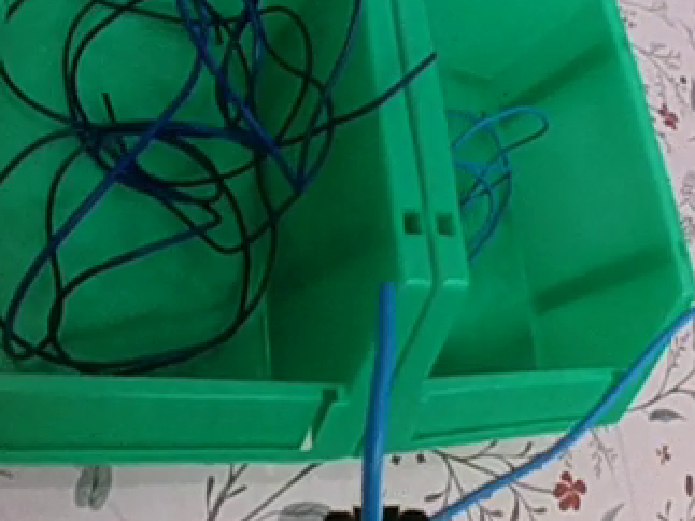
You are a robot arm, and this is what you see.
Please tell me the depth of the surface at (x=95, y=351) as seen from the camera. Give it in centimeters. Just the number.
21
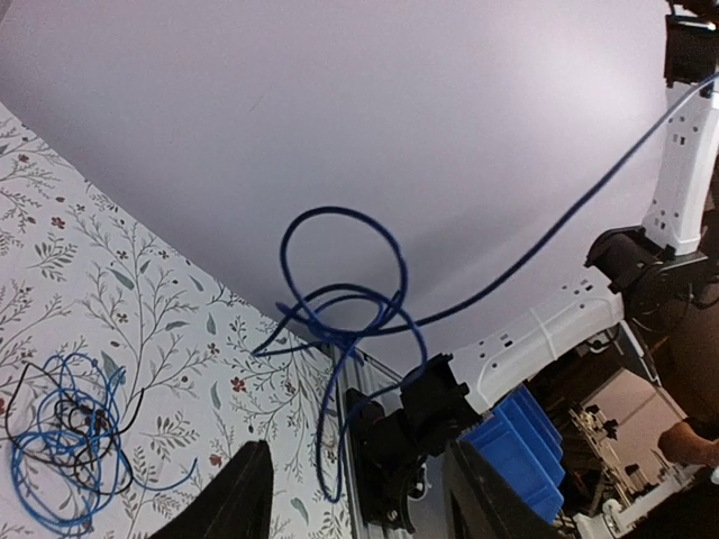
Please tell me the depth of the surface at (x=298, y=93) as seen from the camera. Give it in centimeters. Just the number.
44
